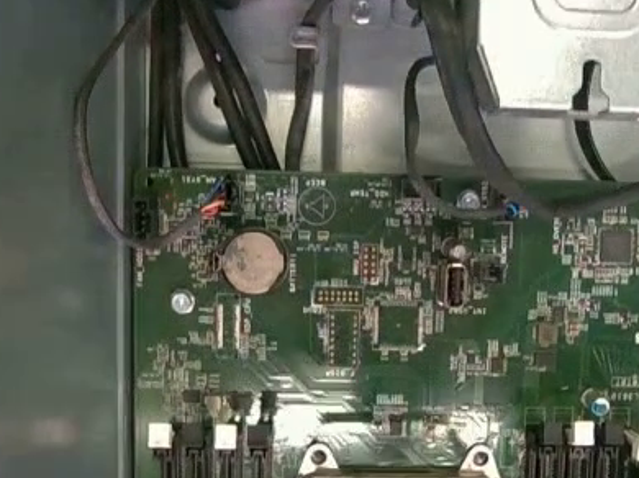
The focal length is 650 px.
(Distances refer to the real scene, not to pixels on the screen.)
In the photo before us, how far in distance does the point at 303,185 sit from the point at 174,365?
7.5 cm

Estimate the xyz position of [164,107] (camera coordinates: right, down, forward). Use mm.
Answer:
(-54, -46, 235)

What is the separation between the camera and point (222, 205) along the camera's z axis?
0.659ft

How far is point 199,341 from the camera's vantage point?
22.3cm

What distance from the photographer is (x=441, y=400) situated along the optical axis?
0.22 metres

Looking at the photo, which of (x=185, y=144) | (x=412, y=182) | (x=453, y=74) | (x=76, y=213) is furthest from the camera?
(x=185, y=144)

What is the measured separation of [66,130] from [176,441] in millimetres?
103

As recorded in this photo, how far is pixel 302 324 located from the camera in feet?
0.73

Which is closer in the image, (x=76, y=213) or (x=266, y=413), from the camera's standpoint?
(x=76, y=213)

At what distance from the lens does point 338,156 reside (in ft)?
0.77

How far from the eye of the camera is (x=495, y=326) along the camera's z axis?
0.723 ft

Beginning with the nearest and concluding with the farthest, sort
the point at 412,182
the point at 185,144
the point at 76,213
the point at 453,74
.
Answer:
the point at 453,74, the point at 76,213, the point at 412,182, the point at 185,144

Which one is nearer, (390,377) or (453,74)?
(453,74)

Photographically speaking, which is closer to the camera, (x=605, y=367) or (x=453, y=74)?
(x=453, y=74)

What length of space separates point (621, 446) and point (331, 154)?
0.14m

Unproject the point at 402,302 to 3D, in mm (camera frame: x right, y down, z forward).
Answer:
(28, 22, 221)

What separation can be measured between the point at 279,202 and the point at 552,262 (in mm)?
96

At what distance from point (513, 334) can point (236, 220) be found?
0.337ft

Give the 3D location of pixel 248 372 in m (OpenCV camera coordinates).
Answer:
(-0.024, 0.046, 0.223)

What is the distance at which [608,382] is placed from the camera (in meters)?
0.22

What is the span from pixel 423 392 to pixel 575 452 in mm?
57

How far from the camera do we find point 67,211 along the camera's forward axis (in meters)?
0.18

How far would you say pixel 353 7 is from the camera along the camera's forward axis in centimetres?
22.9
